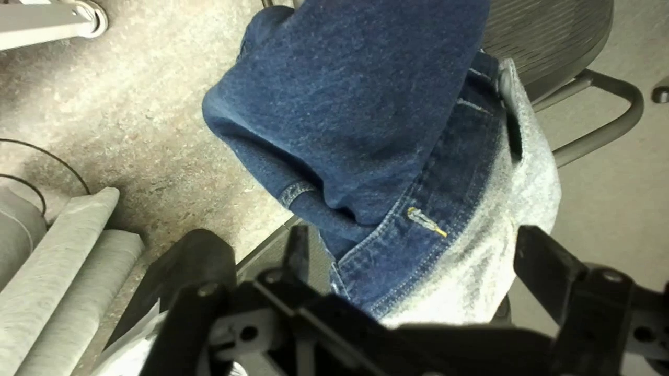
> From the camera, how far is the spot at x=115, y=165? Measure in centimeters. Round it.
117 centimeters
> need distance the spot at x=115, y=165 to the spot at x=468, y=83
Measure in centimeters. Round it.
114 centimeters
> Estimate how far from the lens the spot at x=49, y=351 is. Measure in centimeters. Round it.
76 centimeters
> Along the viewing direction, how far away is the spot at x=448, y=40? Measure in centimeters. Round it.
23 centimeters
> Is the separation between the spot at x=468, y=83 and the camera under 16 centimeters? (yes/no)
no
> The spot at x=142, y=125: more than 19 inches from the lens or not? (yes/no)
yes
